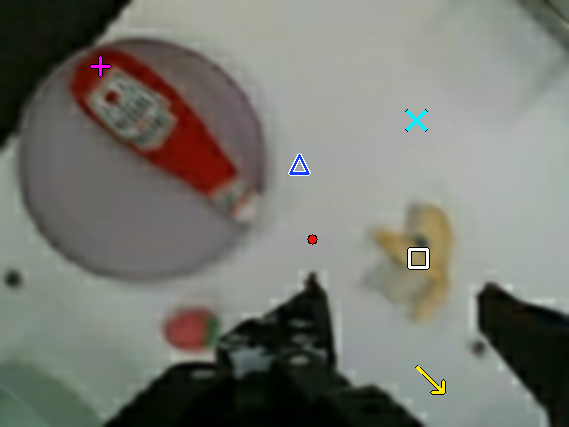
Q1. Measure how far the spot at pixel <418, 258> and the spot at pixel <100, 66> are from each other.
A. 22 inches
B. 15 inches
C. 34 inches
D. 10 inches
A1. B

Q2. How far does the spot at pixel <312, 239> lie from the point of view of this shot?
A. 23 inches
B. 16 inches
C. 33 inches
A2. A

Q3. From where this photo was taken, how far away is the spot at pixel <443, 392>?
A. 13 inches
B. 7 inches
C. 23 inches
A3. C

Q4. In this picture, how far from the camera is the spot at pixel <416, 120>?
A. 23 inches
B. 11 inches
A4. A

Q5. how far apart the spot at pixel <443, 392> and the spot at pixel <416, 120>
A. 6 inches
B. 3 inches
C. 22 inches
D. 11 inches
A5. D

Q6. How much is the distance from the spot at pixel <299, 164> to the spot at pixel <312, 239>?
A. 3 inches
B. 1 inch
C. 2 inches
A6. A

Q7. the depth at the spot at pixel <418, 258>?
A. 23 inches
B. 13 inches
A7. A

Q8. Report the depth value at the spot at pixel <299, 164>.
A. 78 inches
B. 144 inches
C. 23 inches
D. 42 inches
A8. C

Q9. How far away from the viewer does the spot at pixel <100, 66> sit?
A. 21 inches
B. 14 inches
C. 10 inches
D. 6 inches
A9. A

